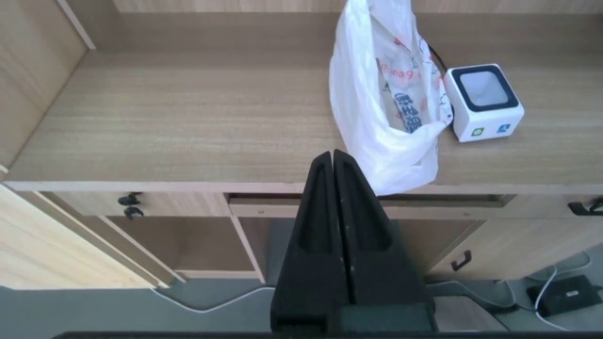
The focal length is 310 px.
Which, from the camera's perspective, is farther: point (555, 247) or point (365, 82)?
point (555, 247)

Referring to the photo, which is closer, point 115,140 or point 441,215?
point 115,140

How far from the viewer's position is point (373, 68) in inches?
16.42

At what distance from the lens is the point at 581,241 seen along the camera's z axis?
0.704 m

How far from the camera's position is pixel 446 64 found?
2.044 ft

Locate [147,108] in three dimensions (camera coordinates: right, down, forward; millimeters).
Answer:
(-266, -117, 543)

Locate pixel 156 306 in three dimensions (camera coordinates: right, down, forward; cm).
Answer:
(-47.1, 42.7, 102.5)

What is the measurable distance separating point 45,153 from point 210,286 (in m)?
0.715

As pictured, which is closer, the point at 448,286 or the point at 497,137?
the point at 497,137

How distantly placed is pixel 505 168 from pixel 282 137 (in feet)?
1.155

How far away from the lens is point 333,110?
504mm

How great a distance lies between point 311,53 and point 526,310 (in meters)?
1.055

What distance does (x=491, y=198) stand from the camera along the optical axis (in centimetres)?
56.9

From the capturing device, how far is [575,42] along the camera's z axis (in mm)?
672

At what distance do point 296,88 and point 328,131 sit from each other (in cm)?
11.6

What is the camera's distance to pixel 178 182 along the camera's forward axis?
1.498ft

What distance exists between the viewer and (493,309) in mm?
1020

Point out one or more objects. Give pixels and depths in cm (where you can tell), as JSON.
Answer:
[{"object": "white barcode scanner", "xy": [484, 100], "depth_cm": 48.2}, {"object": "white shopping bag", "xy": [385, 94]}]
